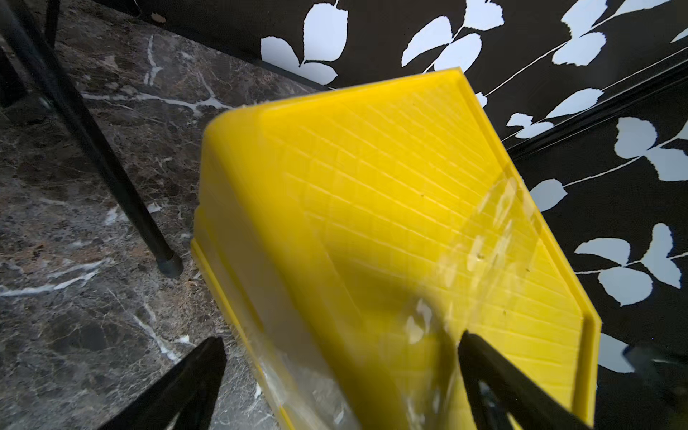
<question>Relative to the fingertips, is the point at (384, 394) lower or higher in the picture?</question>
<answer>lower</answer>
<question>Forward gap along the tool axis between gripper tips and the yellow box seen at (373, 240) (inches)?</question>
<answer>0.6</answer>
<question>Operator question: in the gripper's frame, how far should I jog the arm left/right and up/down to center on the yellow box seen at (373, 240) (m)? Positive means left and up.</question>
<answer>-0.014, 0.036</answer>
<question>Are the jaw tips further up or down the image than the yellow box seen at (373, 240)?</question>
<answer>down</answer>
